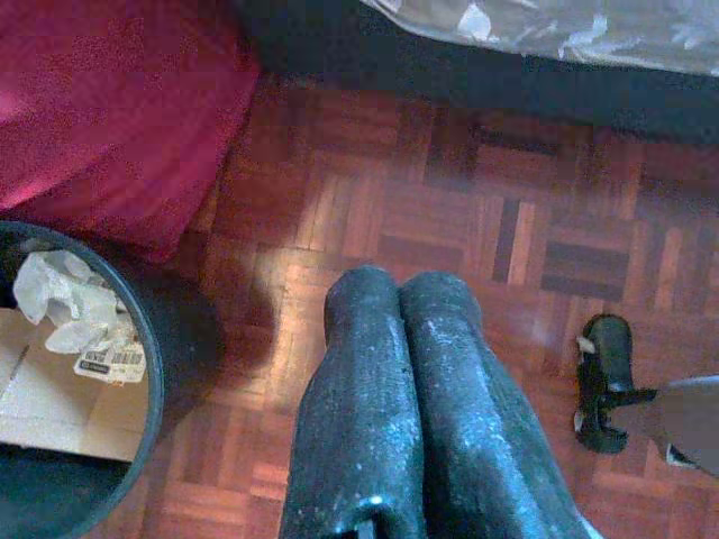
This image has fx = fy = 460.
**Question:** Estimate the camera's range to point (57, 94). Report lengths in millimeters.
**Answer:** 377

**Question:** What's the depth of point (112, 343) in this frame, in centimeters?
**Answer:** 53.3

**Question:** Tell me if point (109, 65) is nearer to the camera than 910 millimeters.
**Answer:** yes

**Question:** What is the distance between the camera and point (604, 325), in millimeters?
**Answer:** 645

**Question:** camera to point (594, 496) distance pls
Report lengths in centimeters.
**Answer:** 67.0

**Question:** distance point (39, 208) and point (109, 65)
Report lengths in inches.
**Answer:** 5.8

